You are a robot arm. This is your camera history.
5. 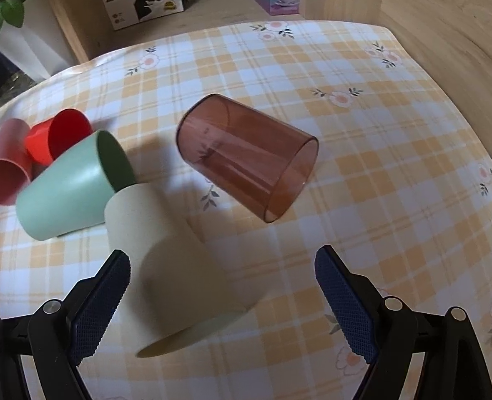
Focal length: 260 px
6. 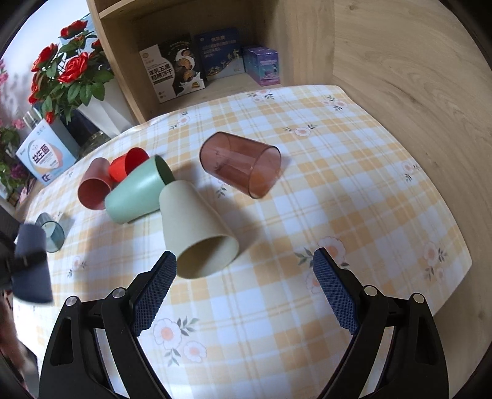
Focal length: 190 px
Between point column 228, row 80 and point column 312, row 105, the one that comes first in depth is point column 312, row 105.
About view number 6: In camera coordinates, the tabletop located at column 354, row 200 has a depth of 0.233 meters.
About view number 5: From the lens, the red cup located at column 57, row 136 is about 0.197 meters away.
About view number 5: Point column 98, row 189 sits 0.160 meters from the camera.
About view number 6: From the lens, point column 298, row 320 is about 0.166 meters away.
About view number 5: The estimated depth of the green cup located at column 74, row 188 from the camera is 0.158 meters.
